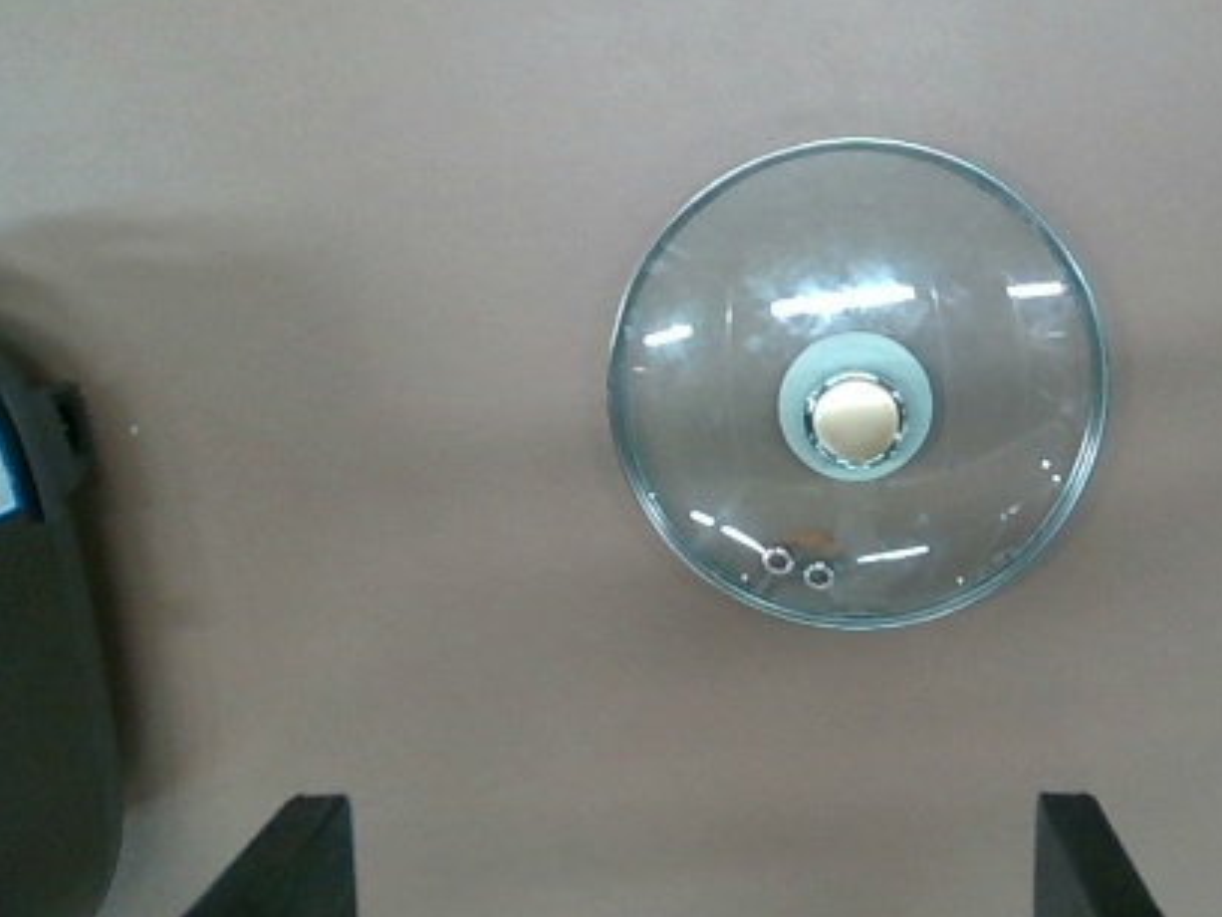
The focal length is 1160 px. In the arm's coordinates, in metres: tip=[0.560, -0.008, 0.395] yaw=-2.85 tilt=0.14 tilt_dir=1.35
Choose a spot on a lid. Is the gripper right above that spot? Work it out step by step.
Lid: pixel (858, 356)
Where the gripper would land: (804, 341)
Offset right in the picture ≈ 0.025 m
Offset up in the picture ≈ -0.004 m
Picture right, in the arm's axes = (cos(yaw), sin(yaw)) = (cos(-2.85), sin(-2.85)) = (-0.958, -0.287)
Picture up, in the arm's axes = (-sin(yaw), cos(yaw)) = (0.287, -0.958)
Move = offset right · picture right + offset up · picture up = 0.025 · (-0.958, -0.287) + (-0.004) · (0.287, -0.958) = (-0.025, -0.003) m
New position = tip + move = (0.560, -0.008) + (-0.025, -0.003) = (0.535, -0.011) m
Length of the move = √((-0.025)² + (-0.003)²) = 0.025 m
Lined up (within 0.02 m)? 0.025 ≥ 0.02, so no
